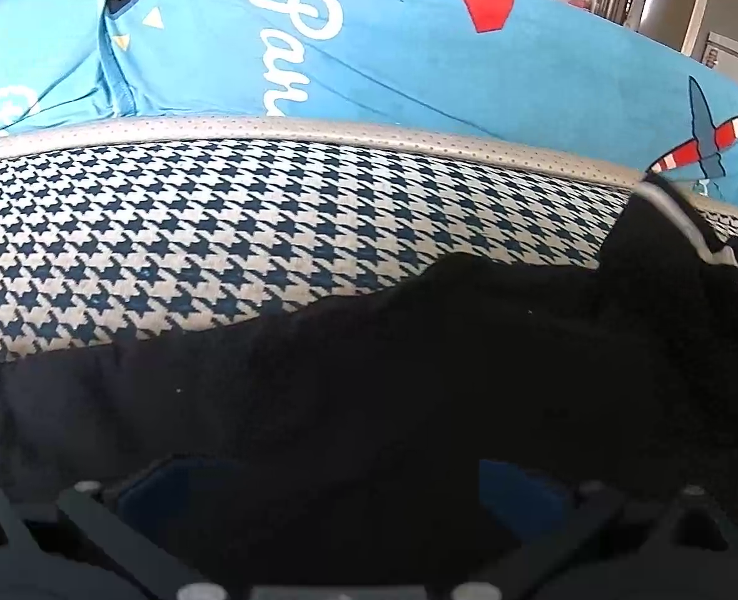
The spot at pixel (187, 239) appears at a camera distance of 272 millimeters.
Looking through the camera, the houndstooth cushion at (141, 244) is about 265 millimeters away.
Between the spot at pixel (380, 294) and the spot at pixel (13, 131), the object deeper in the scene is the spot at pixel (13, 131).
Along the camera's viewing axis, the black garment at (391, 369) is 206 millimeters out.
